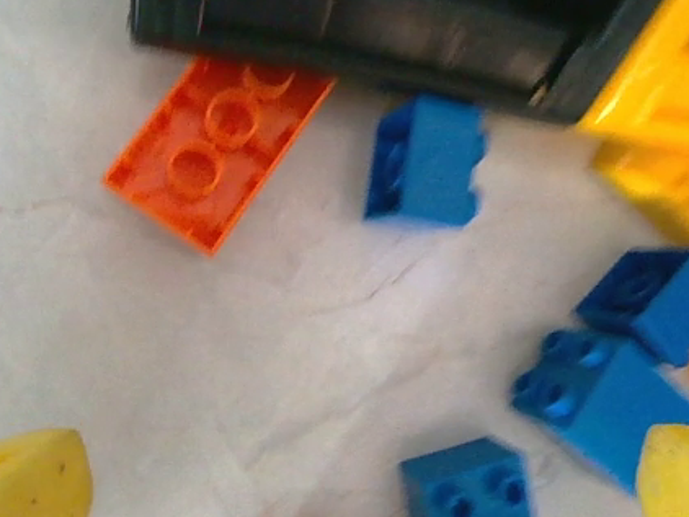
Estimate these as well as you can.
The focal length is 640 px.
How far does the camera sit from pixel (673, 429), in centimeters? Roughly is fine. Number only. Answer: 9
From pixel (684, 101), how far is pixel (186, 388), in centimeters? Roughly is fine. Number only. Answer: 16
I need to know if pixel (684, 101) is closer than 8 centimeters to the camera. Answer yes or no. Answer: no
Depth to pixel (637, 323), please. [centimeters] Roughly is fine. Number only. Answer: 18
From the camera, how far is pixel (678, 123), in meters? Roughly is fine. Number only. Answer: 0.17
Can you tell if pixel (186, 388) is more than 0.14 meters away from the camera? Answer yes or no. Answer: yes
